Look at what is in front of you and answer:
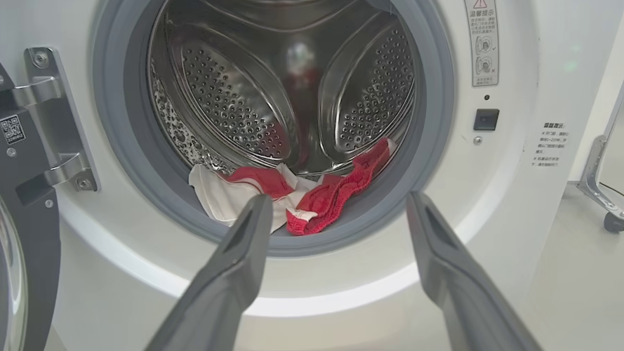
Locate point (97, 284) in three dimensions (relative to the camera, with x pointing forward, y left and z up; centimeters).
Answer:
(38.9, 23.4, -12.0)

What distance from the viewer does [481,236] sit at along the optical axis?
354 millimetres

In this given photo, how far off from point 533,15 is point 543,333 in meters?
0.63

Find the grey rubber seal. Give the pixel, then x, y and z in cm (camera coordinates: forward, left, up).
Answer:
(118, 78), at (30.6, 16.8, 8.4)

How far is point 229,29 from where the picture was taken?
574mm

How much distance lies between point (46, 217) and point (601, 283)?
3.373 ft

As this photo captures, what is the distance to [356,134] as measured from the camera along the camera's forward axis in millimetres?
657

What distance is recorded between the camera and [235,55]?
0.59 m

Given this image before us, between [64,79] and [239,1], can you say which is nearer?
[64,79]

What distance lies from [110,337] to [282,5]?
525 millimetres

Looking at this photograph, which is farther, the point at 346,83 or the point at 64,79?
the point at 346,83

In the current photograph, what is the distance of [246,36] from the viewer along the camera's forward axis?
22.71 inches

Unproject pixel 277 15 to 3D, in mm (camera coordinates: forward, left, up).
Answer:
(558, 56, 261)

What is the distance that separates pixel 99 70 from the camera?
30.3cm

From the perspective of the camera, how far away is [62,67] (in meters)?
0.30

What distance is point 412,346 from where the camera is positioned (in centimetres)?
44.0

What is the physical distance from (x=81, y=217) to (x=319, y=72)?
1.360ft

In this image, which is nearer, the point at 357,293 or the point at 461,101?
the point at 461,101
